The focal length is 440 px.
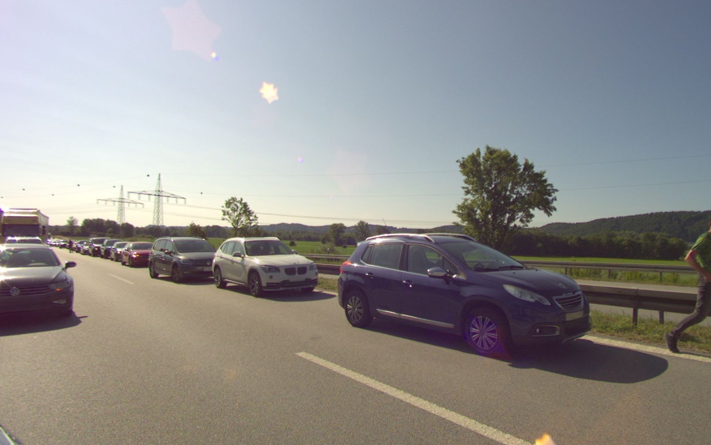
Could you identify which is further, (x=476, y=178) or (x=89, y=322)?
(x=476, y=178)

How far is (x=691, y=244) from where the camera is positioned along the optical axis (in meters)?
5.34

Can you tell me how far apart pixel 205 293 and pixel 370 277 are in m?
7.01

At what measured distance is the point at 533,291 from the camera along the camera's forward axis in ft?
17.1

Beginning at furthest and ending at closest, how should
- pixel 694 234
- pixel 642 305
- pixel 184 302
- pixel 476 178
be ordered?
pixel 476 178 → pixel 184 302 → pixel 642 305 → pixel 694 234

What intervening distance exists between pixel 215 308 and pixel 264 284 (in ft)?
5.56

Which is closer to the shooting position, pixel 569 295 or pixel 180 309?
pixel 569 295

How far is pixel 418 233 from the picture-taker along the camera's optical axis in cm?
677

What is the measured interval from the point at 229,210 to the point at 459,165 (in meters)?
47.8

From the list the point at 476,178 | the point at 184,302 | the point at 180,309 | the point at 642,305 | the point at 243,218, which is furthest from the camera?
the point at 243,218

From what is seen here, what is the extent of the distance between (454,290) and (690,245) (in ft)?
9.51

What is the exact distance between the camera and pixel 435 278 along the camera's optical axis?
19.9ft

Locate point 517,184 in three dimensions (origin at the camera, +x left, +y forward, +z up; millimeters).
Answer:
(-11886, 31833, 2678)

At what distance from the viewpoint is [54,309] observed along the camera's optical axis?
8069mm

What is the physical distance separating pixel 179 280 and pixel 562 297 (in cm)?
1355

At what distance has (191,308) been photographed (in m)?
9.62

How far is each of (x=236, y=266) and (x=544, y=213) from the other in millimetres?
23533

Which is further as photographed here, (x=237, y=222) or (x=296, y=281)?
(x=237, y=222)

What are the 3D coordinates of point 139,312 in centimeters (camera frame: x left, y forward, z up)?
(448, 910, -183)

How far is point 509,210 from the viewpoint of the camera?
3136 centimetres

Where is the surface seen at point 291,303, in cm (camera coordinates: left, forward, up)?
(148, 1009, -183)

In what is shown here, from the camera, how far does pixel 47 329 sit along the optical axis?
7.39 metres

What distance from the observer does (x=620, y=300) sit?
6.63m
